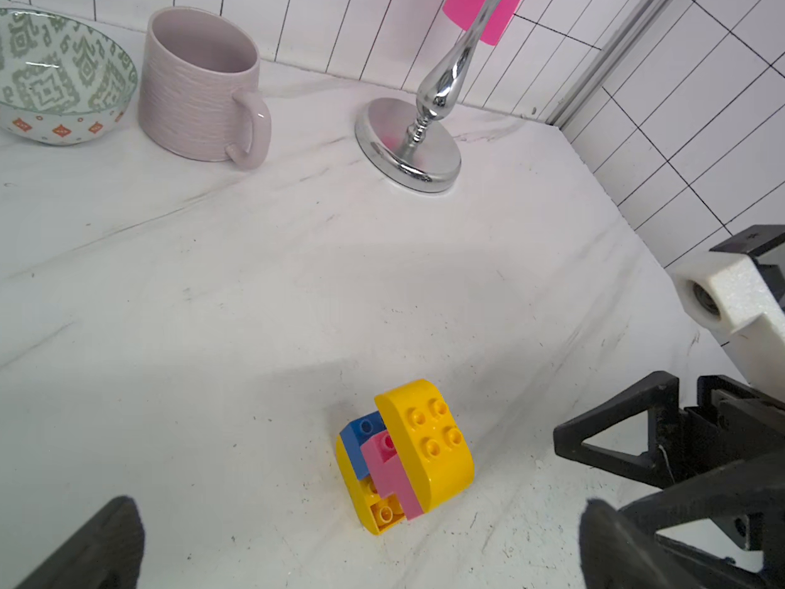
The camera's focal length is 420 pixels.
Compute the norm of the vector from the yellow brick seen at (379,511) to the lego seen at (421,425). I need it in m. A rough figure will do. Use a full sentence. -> Between the yellow brick seen at (379,511) and the lego seen at (421,425), the distance is 0.08 m.
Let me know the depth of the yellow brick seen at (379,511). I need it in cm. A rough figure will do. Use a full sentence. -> The yellow brick seen at (379,511) sits 27 cm from the camera.
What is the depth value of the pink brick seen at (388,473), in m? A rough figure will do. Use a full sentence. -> The pink brick seen at (388,473) lies at roughly 0.25 m from the camera.
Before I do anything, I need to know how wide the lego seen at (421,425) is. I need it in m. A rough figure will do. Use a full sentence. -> A grasp on the lego seen at (421,425) requires a jaw opening of about 0.04 m.
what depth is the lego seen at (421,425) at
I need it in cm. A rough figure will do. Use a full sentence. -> The distance between the lens and the lego seen at (421,425) is 23 cm.
